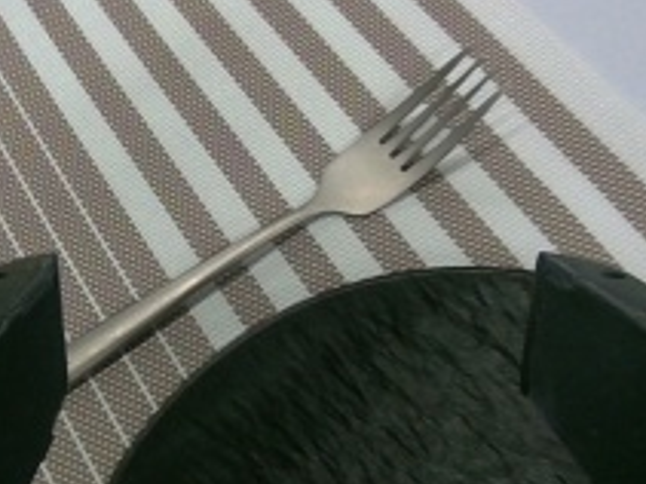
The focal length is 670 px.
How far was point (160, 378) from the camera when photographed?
201 mm

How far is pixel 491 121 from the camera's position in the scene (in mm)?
226

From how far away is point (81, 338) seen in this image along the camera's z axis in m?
0.202

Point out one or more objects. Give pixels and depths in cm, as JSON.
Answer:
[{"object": "plate", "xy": [390, 473], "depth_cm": 17.9}, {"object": "fork", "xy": [326, 200], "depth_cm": 21.7}]

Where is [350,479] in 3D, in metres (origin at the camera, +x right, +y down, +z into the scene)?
(0.007, 0.063, 0.178)

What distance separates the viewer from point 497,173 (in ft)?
0.723

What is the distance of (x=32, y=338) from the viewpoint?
77mm

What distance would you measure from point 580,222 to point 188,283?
12.2cm

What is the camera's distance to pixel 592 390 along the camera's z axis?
0.080 metres

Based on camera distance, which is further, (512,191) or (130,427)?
(512,191)

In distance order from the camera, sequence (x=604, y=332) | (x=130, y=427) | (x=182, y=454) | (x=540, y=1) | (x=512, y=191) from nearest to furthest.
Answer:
(x=604, y=332)
(x=182, y=454)
(x=130, y=427)
(x=512, y=191)
(x=540, y=1)

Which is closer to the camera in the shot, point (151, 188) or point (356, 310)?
point (356, 310)

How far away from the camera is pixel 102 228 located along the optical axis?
21.8 centimetres

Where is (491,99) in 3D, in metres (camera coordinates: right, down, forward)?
(0.055, -0.047, 0.229)

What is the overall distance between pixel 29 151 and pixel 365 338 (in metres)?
0.138

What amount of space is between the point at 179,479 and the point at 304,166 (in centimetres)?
10.6

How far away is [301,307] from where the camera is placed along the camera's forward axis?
181 millimetres

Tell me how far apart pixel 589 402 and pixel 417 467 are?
10.8 cm
